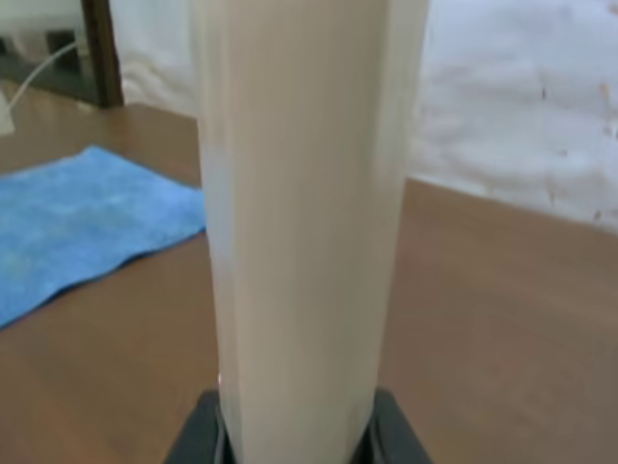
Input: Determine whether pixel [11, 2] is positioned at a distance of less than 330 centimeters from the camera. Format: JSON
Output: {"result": true}
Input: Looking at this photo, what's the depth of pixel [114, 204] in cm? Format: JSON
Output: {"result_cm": 52.8}
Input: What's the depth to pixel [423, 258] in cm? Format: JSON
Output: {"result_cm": 43.1}
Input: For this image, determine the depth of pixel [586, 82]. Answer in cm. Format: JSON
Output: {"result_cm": 43.6}
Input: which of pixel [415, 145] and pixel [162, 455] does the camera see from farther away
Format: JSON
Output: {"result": "pixel [415, 145]"}
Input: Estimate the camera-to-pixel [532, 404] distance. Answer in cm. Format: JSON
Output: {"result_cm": 29.0}
